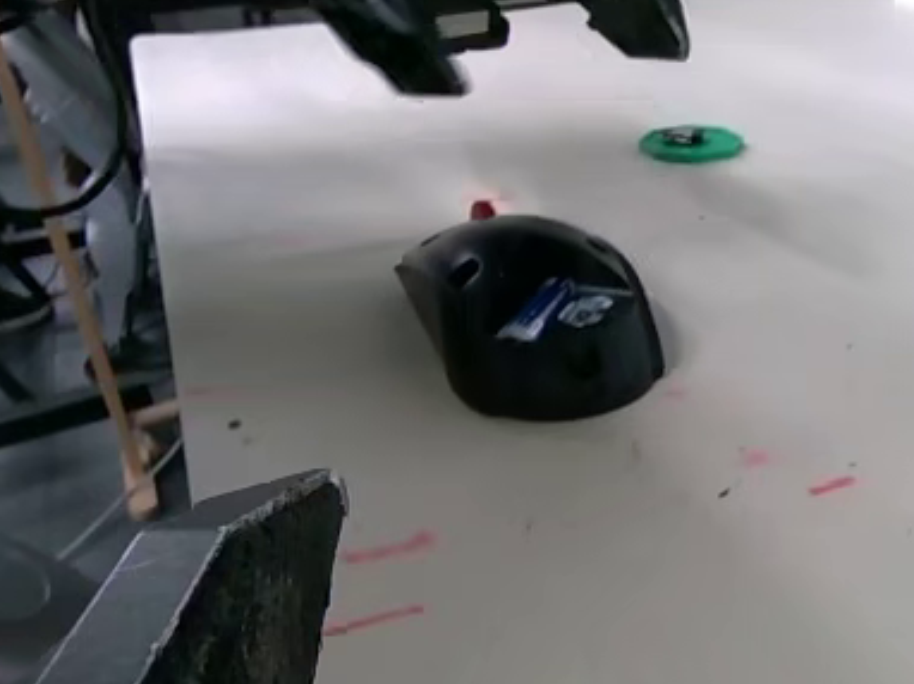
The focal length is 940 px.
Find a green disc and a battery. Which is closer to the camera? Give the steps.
Green disc: at (695, 144), depth ~ 45.4 cm
Battery: at (539, 319), depth ~ 24.8 cm
Comparison: 24.8 < 45.4
Closer to the camera: battery
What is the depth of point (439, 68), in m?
0.259
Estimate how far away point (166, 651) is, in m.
0.062
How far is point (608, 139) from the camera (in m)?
0.484
